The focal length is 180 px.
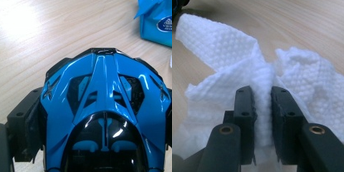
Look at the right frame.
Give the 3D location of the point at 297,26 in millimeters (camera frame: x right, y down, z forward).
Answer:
(41, -62, 194)

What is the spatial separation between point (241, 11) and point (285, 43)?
84mm

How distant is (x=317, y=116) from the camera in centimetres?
10.4

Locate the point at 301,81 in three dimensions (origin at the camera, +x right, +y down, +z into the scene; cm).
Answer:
(2.8, -0.3, 11.9)

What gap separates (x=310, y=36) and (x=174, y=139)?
15.2 cm

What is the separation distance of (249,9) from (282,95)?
171mm

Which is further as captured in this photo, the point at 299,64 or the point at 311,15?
the point at 311,15

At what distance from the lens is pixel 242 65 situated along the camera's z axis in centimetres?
10.8

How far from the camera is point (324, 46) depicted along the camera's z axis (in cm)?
17.2

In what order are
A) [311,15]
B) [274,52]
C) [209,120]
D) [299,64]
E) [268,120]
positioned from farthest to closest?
1. [311,15]
2. [274,52]
3. [299,64]
4. [209,120]
5. [268,120]

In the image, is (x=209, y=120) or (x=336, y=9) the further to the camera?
(x=336, y=9)

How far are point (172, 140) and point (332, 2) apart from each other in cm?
22.0

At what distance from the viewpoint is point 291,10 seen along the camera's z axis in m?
0.215

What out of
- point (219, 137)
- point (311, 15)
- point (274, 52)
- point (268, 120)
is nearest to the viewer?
point (219, 137)

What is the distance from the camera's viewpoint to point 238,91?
0.093 m

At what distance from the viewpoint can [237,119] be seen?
70mm

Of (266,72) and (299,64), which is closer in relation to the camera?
(266,72)

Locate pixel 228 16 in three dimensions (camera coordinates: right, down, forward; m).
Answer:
(-0.037, -0.084, 0.220)

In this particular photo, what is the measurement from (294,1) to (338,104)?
6.50 inches

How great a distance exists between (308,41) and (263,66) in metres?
0.092

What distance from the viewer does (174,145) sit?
0.108 metres

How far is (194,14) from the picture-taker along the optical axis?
0.234 m

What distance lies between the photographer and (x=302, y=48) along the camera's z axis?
0.173 meters
